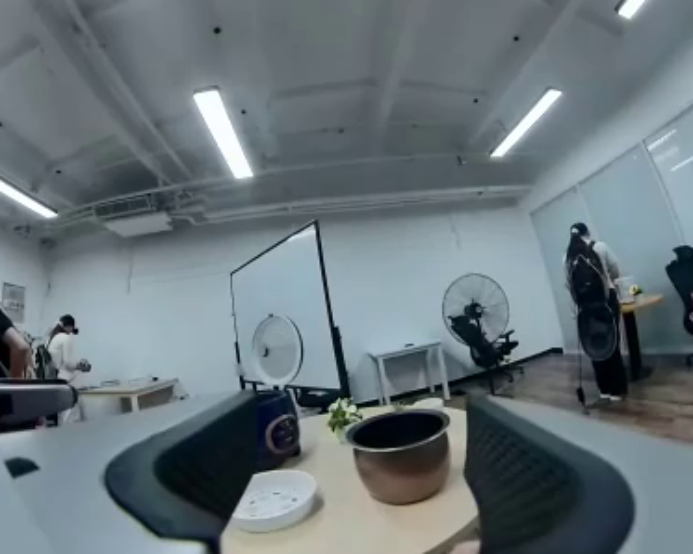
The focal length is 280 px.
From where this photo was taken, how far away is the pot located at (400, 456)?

~0.476 metres

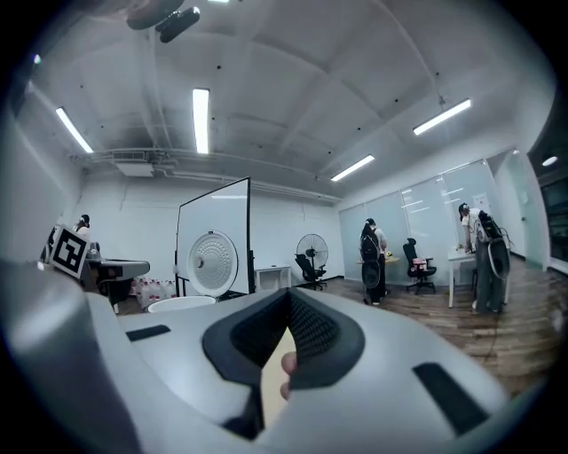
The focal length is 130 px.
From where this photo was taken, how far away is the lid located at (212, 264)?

~0.484 metres

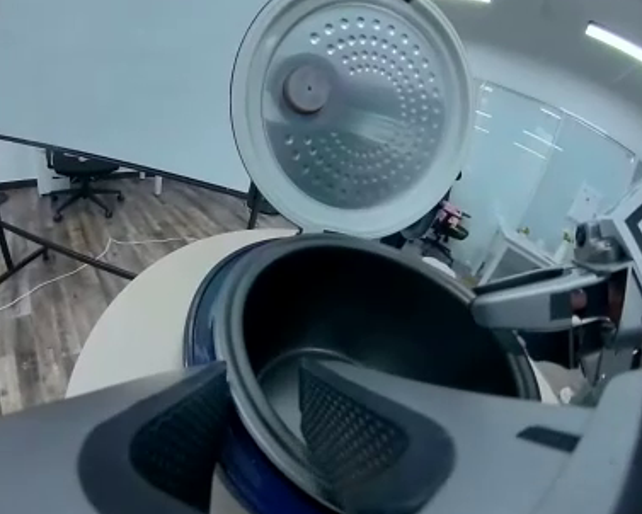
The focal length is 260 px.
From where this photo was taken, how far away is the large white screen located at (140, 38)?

~0.407 metres

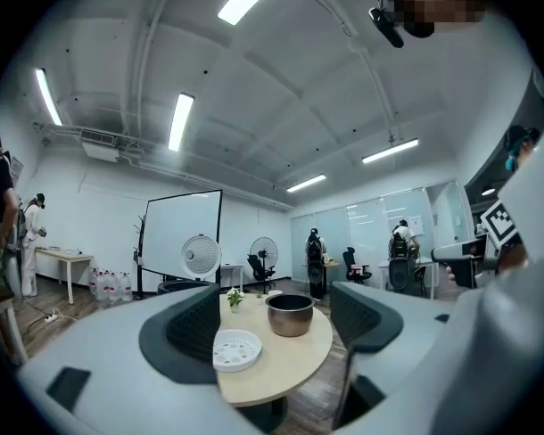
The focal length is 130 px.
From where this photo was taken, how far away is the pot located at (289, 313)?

~0.463 metres

